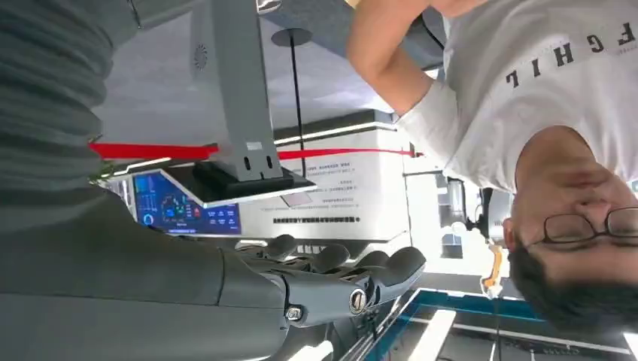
depth of the point at x=338, y=239 (metres): 4.64
viewer distance to the point at x=469, y=344 (metres): 2.92
camera range to the point at x=467, y=82 (metres): 0.62
the point at x=540, y=82 camera distance (metres): 0.55
closest to lens, the point at x=363, y=216 or the point at x=153, y=67: point at x=153, y=67
depth to the point at x=389, y=188 (metres): 4.64
